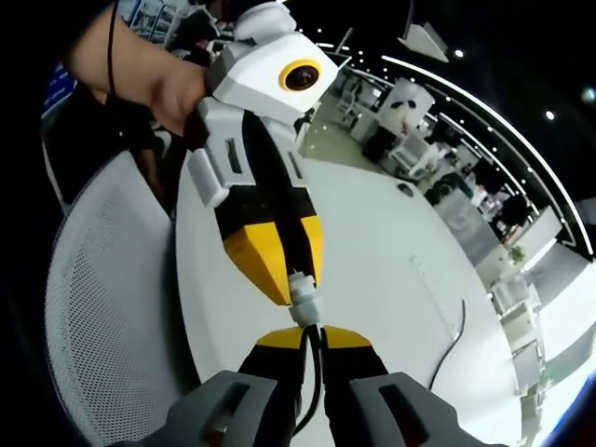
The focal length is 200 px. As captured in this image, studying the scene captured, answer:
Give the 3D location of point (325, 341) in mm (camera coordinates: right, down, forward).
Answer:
(9, 53, 84)

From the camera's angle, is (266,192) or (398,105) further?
(398,105)

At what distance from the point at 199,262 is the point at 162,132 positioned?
0.824 meters

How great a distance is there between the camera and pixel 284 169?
5.19 inches

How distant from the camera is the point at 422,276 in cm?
50.5

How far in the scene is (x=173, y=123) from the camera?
0.115 meters

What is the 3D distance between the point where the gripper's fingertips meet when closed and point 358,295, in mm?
272

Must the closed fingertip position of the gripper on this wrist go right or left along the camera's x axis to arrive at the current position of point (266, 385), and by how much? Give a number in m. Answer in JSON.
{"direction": "left", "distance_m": 0.017}

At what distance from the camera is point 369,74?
13.003 ft

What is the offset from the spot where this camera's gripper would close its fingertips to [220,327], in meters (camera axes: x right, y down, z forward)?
(-0.126, 0.073, 0.108)

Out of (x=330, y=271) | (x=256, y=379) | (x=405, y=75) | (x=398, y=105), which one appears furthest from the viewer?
(x=405, y=75)

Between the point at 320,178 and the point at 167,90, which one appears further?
the point at 320,178

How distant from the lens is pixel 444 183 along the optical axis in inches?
80.71

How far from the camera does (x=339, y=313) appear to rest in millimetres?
327

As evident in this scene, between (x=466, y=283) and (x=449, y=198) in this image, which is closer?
(x=466, y=283)

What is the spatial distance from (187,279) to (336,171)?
59.6 centimetres

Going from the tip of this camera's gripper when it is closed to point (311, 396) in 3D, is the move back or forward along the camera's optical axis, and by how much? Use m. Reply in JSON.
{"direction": "forward", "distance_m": 0.085}

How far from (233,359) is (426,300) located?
1.584ft

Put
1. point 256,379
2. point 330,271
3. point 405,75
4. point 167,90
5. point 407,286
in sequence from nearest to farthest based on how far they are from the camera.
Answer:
point 256,379 → point 167,90 → point 330,271 → point 407,286 → point 405,75

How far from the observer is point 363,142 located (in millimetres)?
3495

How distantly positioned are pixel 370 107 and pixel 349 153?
248.6 cm

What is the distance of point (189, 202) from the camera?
13.56 inches

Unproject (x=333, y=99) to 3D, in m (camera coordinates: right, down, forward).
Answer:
(0.681, -3.403, 4.212)

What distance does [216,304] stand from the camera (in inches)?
9.98

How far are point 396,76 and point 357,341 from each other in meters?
5.877

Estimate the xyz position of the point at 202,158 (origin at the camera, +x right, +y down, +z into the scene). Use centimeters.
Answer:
(-5.9, -4.1, 9.4)

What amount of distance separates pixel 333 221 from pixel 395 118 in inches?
125.06
